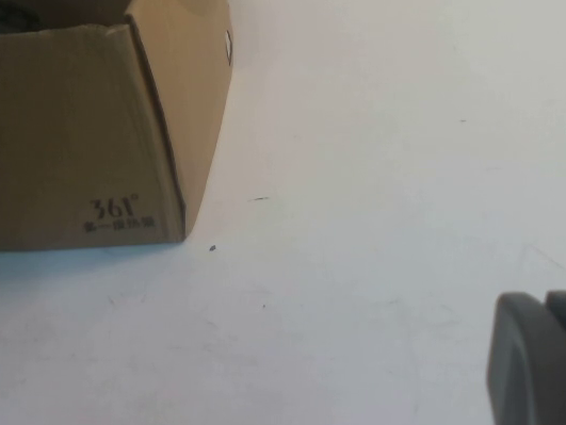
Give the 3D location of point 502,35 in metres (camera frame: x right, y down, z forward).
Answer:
(0.167, -0.134, 0.490)

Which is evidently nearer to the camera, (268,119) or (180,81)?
(180,81)

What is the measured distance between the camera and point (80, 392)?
279 mm

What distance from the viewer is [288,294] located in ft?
1.01

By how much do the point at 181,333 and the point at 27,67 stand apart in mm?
136

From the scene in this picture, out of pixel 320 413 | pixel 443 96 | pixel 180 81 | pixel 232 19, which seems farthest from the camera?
pixel 232 19

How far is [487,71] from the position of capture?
45.0 cm

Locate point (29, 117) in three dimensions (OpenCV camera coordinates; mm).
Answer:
(-116, -43, 298)

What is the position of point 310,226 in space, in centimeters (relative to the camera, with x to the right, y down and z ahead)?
(1.5, 0.8, 34.6)

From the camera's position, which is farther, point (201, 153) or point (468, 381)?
point (201, 153)

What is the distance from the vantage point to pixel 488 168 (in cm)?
36.6

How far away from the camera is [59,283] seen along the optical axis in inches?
13.22

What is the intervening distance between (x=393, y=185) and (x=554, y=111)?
4.85 inches

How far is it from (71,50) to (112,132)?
0.135 ft

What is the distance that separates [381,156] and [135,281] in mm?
163

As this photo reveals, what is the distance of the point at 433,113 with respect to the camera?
41.7 cm

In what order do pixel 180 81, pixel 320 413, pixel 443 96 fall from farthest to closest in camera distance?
pixel 443 96
pixel 180 81
pixel 320 413

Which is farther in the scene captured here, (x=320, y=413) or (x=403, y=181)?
(x=403, y=181)

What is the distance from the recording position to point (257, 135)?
42.3 centimetres

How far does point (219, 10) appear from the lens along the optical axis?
0.46 metres

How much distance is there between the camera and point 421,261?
1.034 ft

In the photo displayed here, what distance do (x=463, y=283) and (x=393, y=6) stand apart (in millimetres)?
331

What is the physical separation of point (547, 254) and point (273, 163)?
16.7 cm
